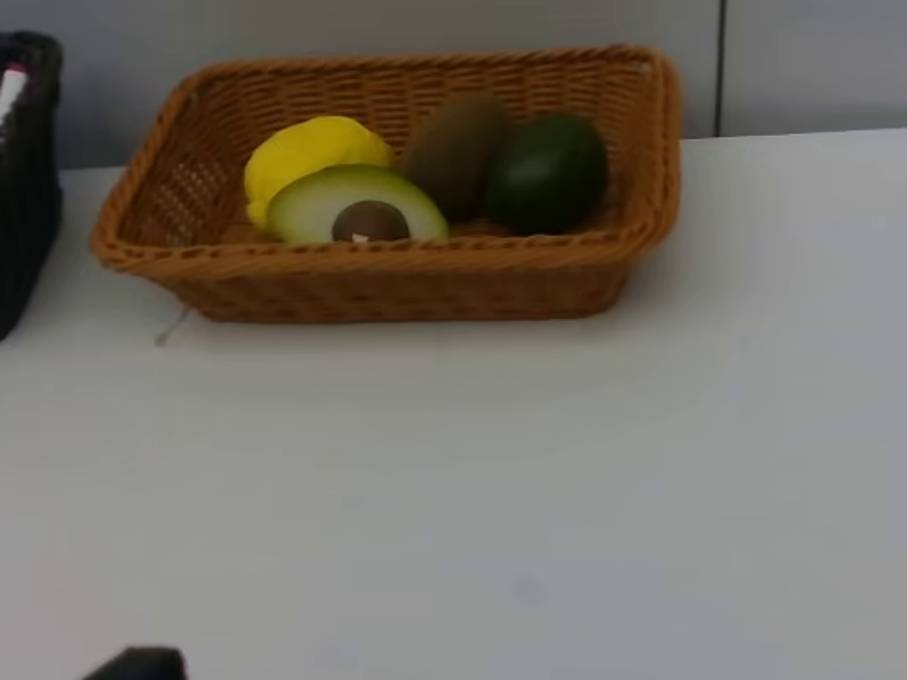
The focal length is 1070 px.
Along its longest axis, how long is the orange basket?
(A) 48.5 centimeters
(B) 28.8 centimeters
B
How far is the orange basket from where the picture was taken?
(A) 52.6 centimeters
(B) 35.1 centimeters
A
